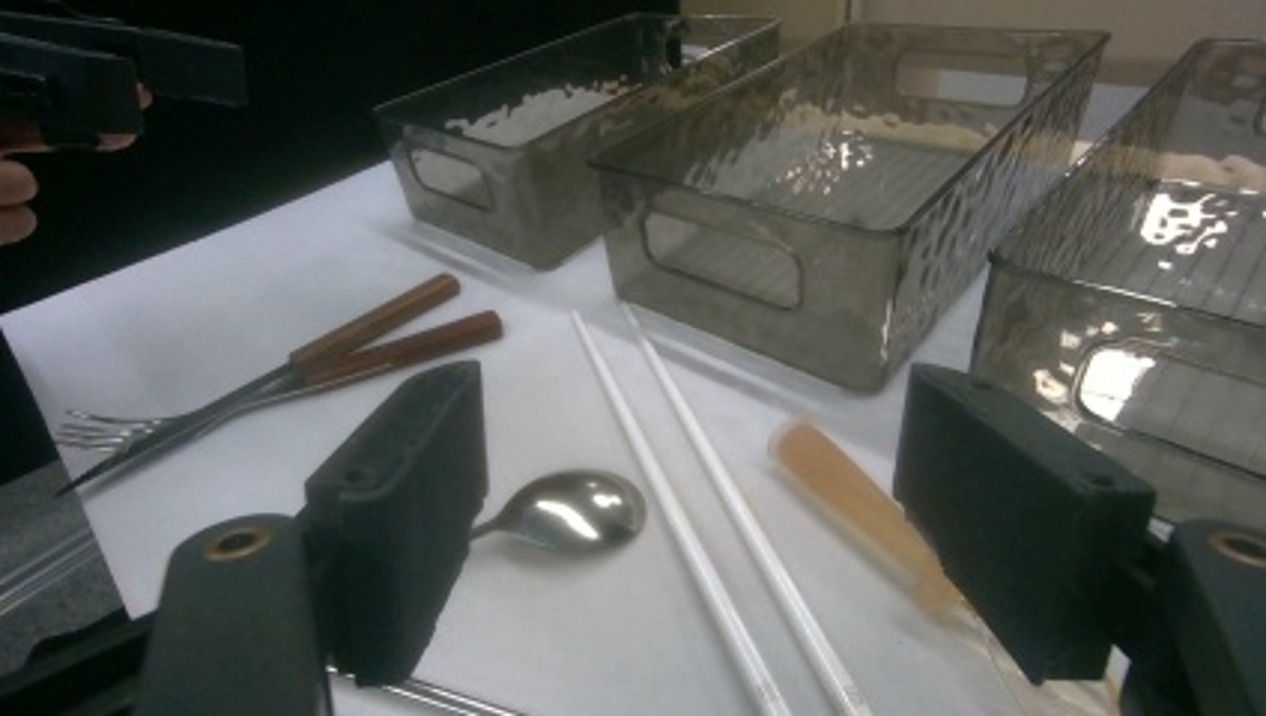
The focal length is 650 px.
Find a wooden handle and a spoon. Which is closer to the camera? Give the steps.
Wooden handle: at (425, 296), depth ≈ 36.1 cm
Spoon: at (577, 511), depth ≈ 23.2 cm
Comparison: 23.2 < 36.1
Closer to the camera: spoon
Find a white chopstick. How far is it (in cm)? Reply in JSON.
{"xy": [762, 687], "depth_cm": 18.2}
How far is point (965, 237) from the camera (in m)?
0.28
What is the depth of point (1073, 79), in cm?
32.5
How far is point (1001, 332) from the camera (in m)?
0.21
